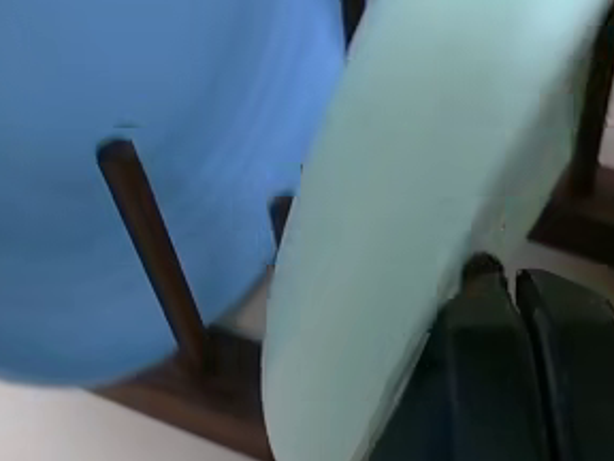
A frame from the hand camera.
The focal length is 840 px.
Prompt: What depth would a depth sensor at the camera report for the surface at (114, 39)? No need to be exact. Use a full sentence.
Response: From the lens, the surface at (114, 39) is about 20 cm away.

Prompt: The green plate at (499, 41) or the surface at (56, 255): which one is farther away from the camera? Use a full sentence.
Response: Measured from the camera, the farther of the green plate at (499, 41) and the surface at (56, 255) is the surface at (56, 255).

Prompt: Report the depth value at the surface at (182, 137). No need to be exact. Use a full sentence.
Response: The surface at (182, 137) lies at roughly 24 cm from the camera.

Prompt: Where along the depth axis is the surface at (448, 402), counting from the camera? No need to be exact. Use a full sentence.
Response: The camera sees the surface at (448, 402) at a depth of 7 cm.

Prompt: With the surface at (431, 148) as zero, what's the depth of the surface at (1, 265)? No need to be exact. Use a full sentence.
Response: The surface at (1, 265) sits deeper in the scene than the surface at (431, 148), by 10 cm.

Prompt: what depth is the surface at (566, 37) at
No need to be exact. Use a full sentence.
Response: The surface at (566, 37) is at a depth of 7 cm.

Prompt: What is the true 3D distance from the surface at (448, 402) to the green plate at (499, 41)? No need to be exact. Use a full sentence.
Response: The direct distance between the surface at (448, 402) and the green plate at (499, 41) works out to 3 cm.

